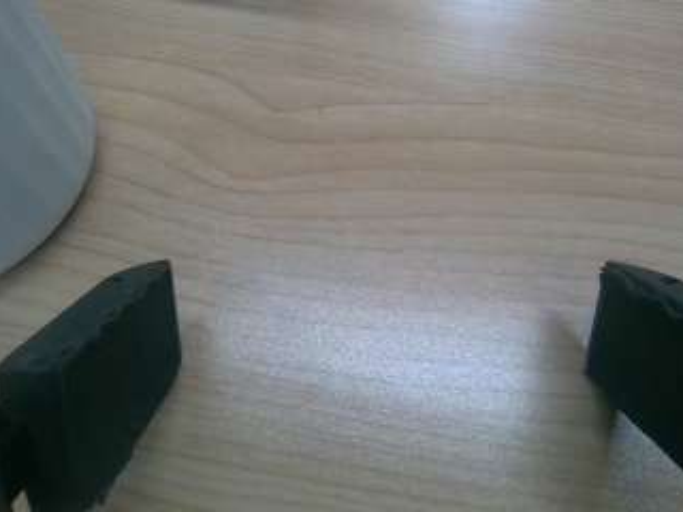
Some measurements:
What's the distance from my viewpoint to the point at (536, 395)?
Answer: 98 mm
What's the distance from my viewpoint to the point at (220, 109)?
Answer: 134 mm
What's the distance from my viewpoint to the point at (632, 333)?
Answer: 75 mm
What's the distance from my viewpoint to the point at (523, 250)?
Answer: 113 mm
